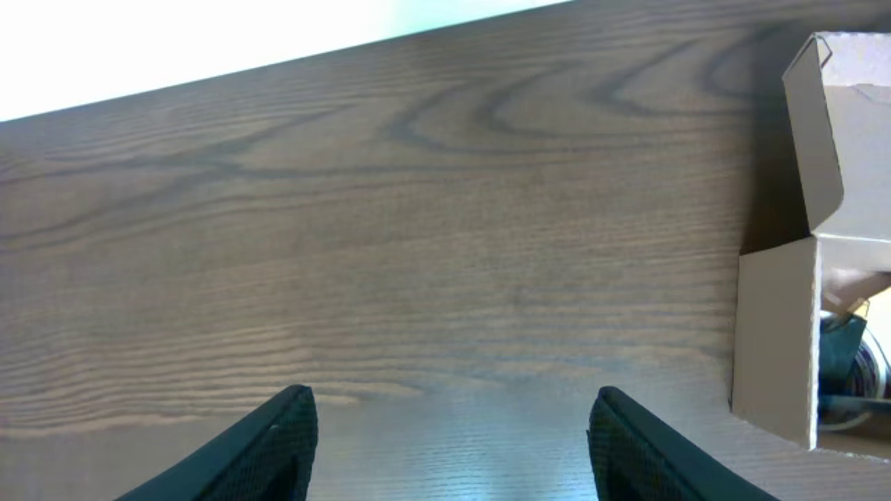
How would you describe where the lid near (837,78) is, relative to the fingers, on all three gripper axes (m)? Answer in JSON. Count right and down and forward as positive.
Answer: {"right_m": 0.291, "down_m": -0.041, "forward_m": 0.287}
